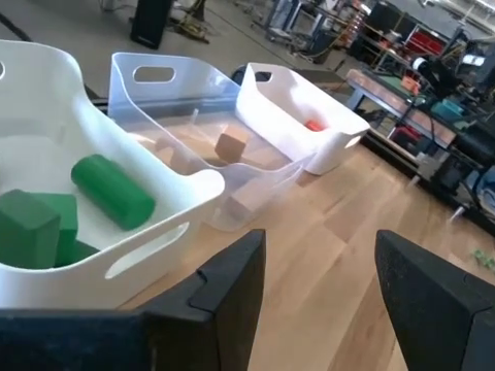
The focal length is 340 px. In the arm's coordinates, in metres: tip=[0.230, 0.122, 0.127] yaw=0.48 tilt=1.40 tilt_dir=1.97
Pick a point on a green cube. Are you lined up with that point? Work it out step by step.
Green cube: at (22, 221)
Spot straight below the gripper: below the picture
Error right in the picture ≈ -0.110 m
Error up in the picture ≈ 0.031 m
Picture right, in the arm's axes = (cos(yaw), sin(yaw)) = (cos(0.48), sin(0.48)) = (0.887, 0.462)
Picture up, in the arm's axes = (-sin(yaw), cos(yaw)) = (-0.462, 0.887)
Move = error right × picture right + error up × picture up = -0.110 × (0.887, 0.462) + 0.031 × (-0.462, 0.887) = (-0.112, -0.023) m
Goal = tip + move = (0.230, 0.122) + (-0.112, -0.023) = (0.118, 0.099) m
Length of the move = √((-0.112)² + (-0.023)²) = 0.114 m
Lined up (within 0.02 m)? 0.114 ≥ 0.02, so no
